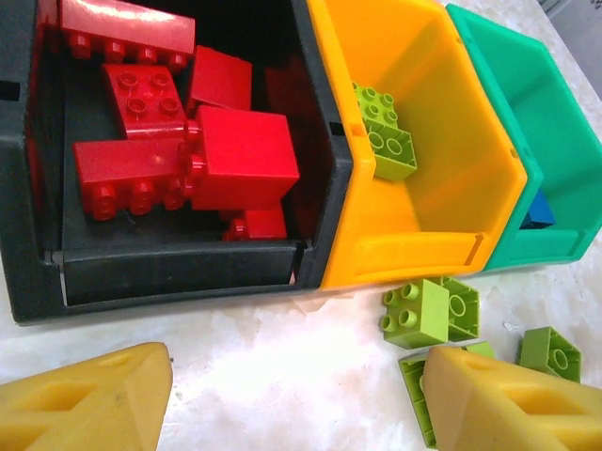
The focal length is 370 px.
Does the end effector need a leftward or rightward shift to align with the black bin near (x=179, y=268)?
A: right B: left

B: left

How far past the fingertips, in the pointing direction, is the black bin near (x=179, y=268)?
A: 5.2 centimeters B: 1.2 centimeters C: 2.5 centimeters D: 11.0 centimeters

A: 5.2 centimeters

